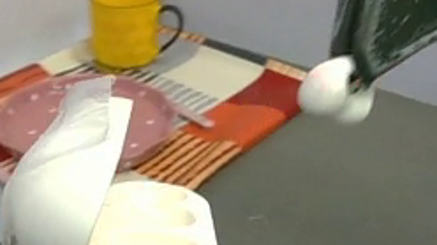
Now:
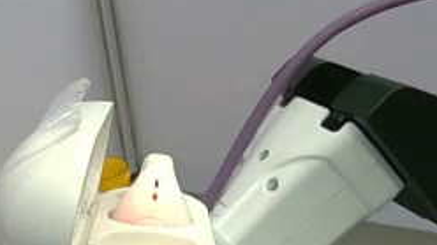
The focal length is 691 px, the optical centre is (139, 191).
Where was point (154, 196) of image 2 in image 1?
moved
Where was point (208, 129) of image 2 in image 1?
out of view
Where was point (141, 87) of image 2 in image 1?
out of view
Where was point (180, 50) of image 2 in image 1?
out of view
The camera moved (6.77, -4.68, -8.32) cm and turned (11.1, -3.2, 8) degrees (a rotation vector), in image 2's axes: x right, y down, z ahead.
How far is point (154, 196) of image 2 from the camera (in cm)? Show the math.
Same point in image 1: it moved, so can't triangulate
Depth: about 13.3 cm
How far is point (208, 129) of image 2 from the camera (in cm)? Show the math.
Same point in image 1: out of view, so can't triangulate
Depth: about 108.5 cm
